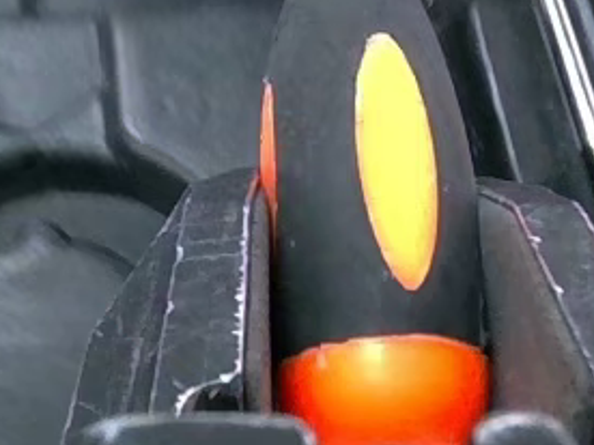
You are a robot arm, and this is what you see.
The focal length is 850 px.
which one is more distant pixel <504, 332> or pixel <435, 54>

Pixel <435, 54>, I'd say.

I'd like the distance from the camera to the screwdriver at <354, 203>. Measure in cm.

It's 8.3 cm away.

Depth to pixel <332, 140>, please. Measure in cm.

Close to 8.8 cm.

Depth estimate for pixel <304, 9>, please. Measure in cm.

10.3 cm from the camera.

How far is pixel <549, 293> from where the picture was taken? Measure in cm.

7.2 cm, roughly.

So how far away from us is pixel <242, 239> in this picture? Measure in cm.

I'd say 8.2 cm.

